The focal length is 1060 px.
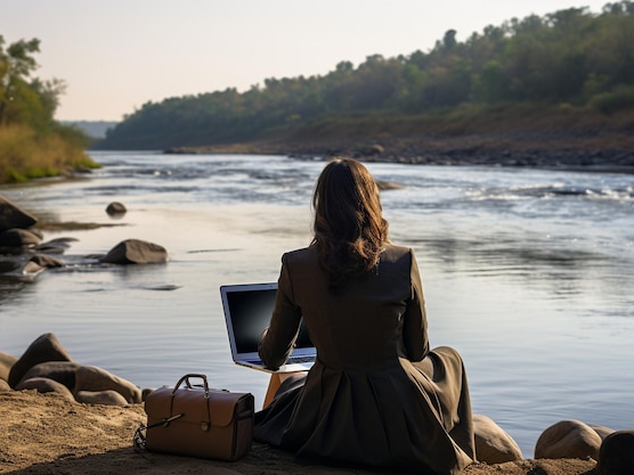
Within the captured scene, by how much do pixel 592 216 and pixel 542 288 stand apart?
11.9 metres

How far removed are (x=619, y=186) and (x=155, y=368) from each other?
2815 centimetres

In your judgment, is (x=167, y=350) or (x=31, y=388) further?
(x=167, y=350)

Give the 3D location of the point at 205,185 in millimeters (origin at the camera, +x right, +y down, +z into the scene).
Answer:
(-4204, -1983, 40005)

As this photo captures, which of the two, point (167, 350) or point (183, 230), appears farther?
point (183, 230)

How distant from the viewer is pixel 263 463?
4327 millimetres

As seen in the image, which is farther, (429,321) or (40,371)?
(429,321)

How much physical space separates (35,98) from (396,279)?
63.6 meters

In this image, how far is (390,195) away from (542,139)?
114 ft

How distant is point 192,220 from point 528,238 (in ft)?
25.0

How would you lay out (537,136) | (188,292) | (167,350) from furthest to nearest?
(537,136), (188,292), (167,350)

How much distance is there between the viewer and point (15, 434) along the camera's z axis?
16.5 feet

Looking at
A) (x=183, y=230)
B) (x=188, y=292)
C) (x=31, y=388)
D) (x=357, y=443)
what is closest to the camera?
(x=357, y=443)

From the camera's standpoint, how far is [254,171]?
54.0 m

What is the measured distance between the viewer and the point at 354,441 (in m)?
4.15

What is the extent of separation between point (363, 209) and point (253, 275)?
9447 mm

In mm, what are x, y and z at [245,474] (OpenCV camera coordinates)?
(-281, 936, 4174)

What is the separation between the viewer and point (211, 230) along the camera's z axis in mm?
20253

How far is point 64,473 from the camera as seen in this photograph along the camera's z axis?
4.28m

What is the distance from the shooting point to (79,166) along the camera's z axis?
2275 inches

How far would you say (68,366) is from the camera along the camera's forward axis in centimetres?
718

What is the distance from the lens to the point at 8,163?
4183 centimetres

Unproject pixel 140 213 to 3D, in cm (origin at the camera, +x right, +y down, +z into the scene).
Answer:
(-415, -56, 2490)
